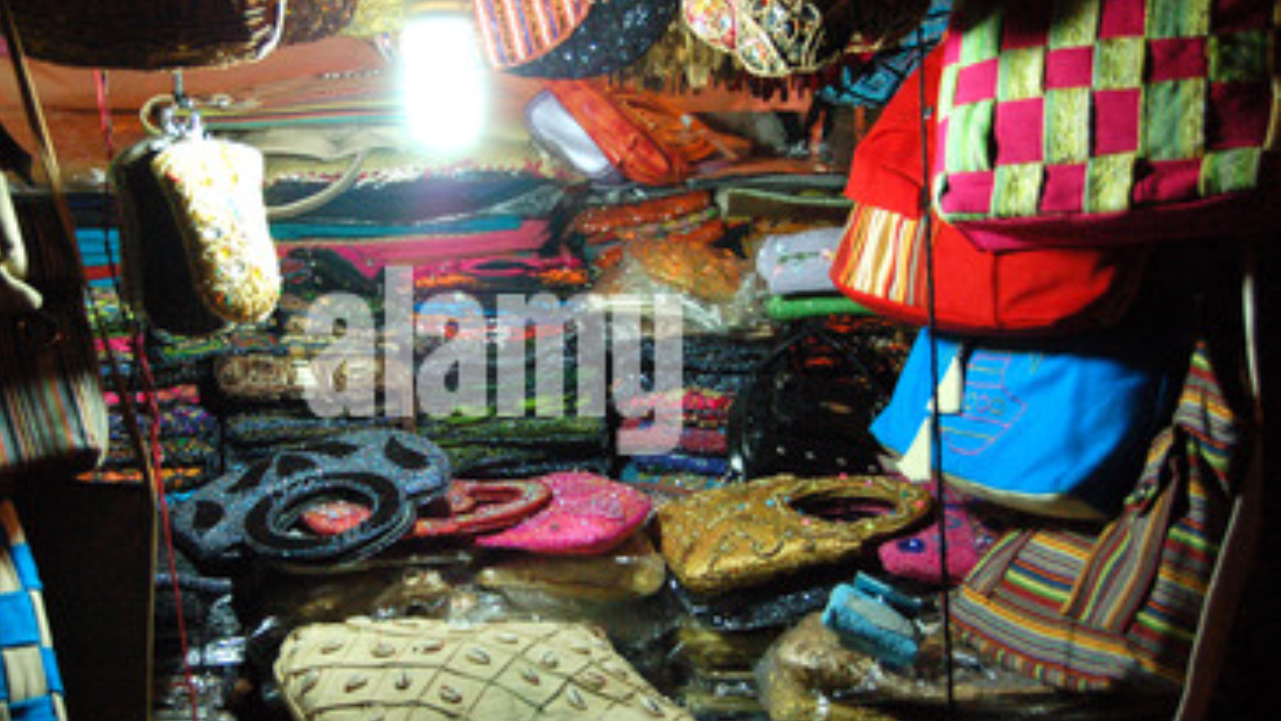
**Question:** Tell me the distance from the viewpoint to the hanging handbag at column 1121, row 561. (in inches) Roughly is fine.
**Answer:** around 45 in

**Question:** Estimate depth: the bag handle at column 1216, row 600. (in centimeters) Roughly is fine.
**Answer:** around 106 cm

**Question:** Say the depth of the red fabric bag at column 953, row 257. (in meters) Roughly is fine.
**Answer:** around 1.20 m

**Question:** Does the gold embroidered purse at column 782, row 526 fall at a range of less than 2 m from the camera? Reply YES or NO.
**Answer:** YES

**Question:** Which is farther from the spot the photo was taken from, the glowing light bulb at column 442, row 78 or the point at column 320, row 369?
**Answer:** the point at column 320, row 369

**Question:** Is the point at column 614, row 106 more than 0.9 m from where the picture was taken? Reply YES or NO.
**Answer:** YES

